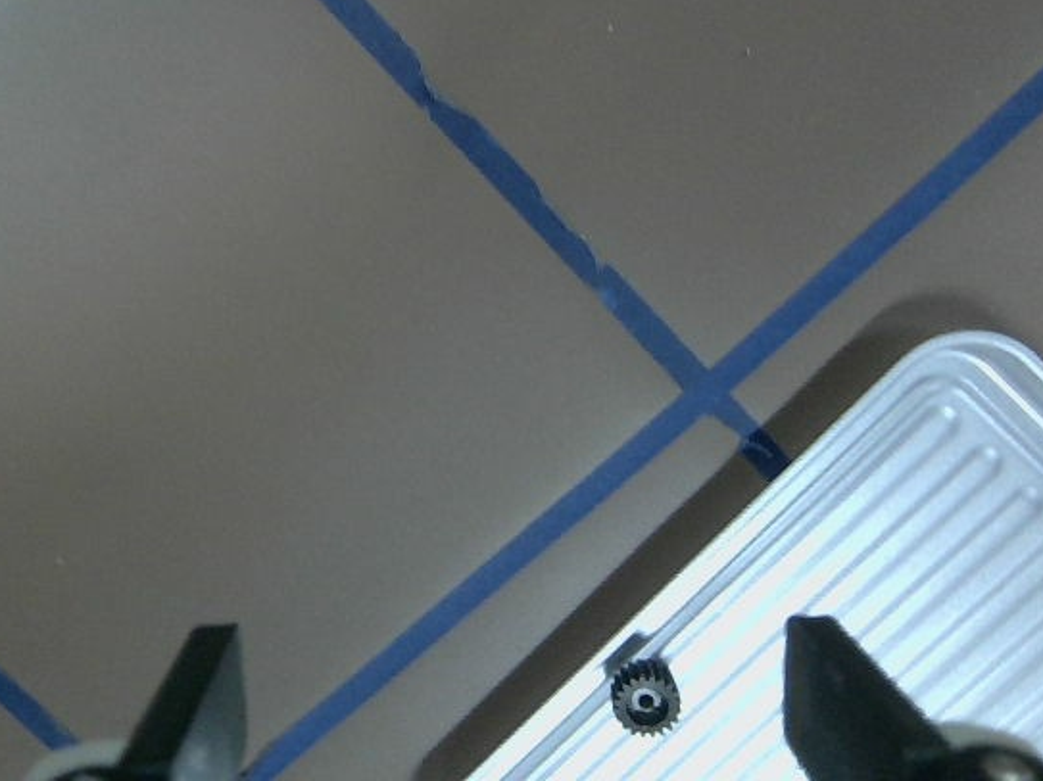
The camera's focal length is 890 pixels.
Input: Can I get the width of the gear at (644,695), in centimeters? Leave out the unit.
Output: 2.1
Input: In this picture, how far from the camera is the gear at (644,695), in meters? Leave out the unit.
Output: 0.289
